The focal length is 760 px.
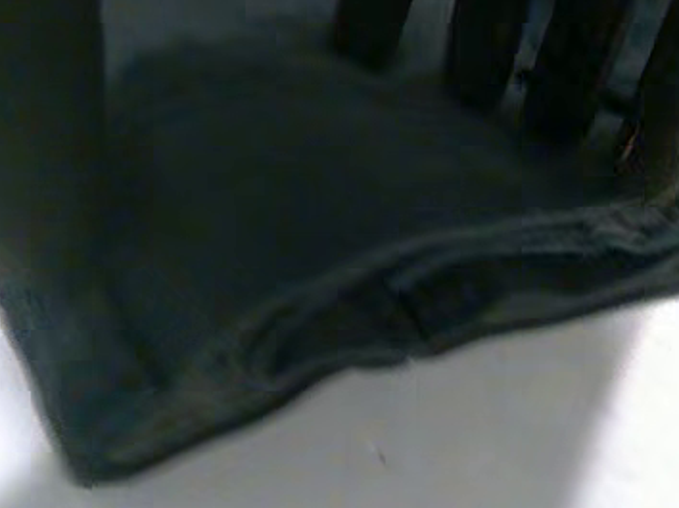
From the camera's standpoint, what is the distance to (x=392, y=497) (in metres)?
0.269

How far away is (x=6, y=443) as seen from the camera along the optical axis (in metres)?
0.263

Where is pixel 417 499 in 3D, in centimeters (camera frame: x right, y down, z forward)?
(2.8, 8.7, 27.0)

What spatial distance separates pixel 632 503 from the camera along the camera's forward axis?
28.0 cm

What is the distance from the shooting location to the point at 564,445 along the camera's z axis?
29.1 cm

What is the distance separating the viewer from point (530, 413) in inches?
11.73

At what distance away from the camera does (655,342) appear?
330 mm

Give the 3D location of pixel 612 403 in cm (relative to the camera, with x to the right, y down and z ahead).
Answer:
(11.3, 6.2, 30.6)

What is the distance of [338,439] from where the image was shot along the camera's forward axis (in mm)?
279

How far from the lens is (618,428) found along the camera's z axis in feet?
0.983

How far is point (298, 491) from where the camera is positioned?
0.265m
